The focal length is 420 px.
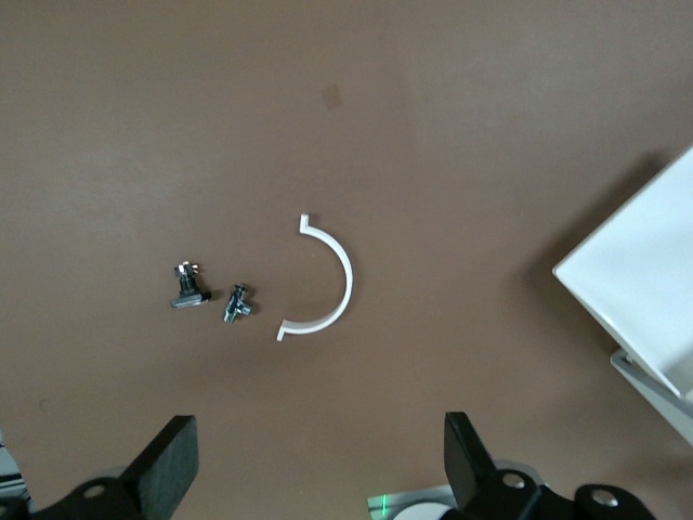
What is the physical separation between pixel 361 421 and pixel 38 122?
658mm

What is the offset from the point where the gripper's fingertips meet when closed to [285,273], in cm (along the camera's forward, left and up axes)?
(46.5, 8.6, 4.9)

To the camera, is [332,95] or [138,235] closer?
[332,95]

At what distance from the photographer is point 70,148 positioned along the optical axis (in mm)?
604

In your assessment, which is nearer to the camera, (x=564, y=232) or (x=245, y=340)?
(x=564, y=232)

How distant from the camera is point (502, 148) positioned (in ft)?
1.895

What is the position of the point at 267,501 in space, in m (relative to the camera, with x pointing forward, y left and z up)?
(0.717, 0.141, -0.407)

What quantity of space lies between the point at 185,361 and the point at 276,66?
464 mm

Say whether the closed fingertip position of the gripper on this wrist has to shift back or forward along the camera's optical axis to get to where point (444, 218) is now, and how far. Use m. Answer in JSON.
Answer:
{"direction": "forward", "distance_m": 0.437}

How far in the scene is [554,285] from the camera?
24.25 inches

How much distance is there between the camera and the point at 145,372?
2.212 ft

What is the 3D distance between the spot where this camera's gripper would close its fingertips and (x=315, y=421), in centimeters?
55.3

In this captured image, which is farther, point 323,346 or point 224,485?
point 224,485

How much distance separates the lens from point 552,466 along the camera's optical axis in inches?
26.67

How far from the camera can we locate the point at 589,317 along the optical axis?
623 millimetres

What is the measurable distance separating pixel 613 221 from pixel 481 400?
32.6cm

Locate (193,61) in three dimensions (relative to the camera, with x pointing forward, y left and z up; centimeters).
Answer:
(57.1, 21.5, 27.9)

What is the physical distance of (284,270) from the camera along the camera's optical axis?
0.628m

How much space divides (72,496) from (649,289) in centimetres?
63.3

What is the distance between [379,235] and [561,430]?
42.8 centimetres

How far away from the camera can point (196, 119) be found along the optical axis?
0.587m

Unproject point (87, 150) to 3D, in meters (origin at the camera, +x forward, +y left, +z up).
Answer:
(0.603, 0.381, 0.166)

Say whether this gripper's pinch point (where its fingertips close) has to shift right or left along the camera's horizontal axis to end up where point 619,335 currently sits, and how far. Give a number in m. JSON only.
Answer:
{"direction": "right", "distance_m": 0.335}

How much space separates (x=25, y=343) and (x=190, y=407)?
28.4cm

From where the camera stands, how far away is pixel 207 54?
0.568 meters
